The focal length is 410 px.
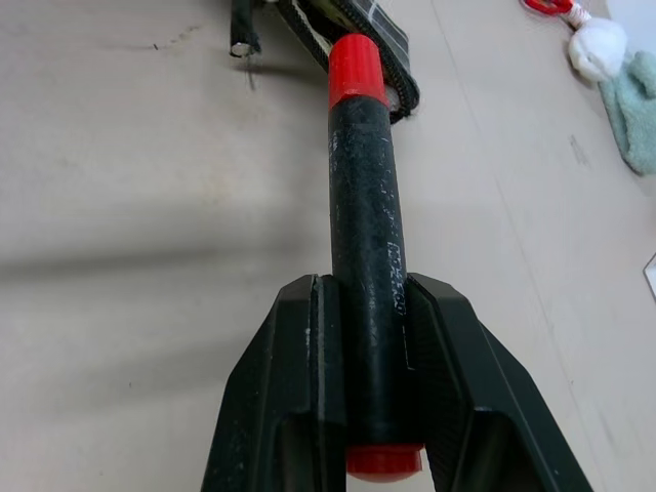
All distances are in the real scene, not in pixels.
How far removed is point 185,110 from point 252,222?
0.050m

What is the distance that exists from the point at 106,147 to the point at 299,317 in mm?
101

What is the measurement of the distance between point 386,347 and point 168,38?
146 millimetres

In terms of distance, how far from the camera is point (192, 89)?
6.18 inches

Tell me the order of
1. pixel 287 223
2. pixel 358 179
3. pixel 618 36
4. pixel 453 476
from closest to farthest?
pixel 453 476
pixel 358 179
pixel 287 223
pixel 618 36

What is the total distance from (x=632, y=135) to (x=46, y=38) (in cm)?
48.6

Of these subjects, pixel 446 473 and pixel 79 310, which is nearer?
pixel 446 473

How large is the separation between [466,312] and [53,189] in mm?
122

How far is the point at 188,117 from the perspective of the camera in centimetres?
15.3

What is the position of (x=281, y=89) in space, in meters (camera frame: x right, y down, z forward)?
(-0.019, -0.070, 0.182)

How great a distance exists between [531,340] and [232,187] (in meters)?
0.204

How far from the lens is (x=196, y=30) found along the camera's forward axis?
0.539 ft

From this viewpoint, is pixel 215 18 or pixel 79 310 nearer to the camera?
pixel 79 310

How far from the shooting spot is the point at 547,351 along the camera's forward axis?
256mm

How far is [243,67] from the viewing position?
17.3 cm

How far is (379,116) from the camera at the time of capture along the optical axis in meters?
0.115

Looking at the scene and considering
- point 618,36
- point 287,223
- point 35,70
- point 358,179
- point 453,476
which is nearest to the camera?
point 453,476

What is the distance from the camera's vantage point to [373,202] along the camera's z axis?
100 mm

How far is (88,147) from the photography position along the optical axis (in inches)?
5.15

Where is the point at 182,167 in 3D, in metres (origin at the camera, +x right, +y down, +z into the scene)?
(-0.051, -0.029, 0.147)

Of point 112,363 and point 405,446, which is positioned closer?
point 405,446

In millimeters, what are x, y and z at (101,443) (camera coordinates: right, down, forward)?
(-63, 56, 114)

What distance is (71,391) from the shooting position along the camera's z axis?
0.369 feet
